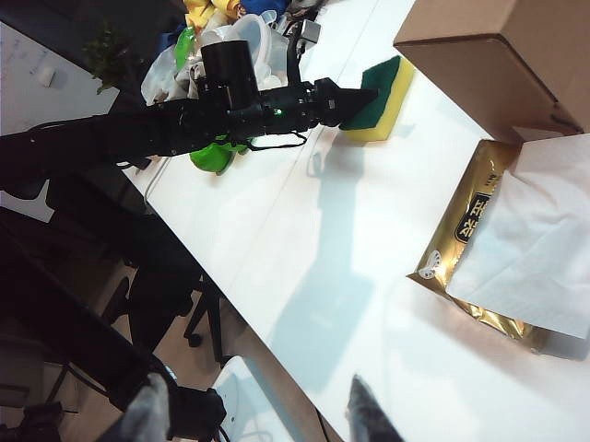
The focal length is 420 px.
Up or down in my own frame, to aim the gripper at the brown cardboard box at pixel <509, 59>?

It's up in the gripper's frame.

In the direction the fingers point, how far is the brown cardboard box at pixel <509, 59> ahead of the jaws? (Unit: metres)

I'd say 0.183 metres.

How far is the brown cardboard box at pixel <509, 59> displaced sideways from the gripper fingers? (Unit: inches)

4.7 inches to the right, approximately.

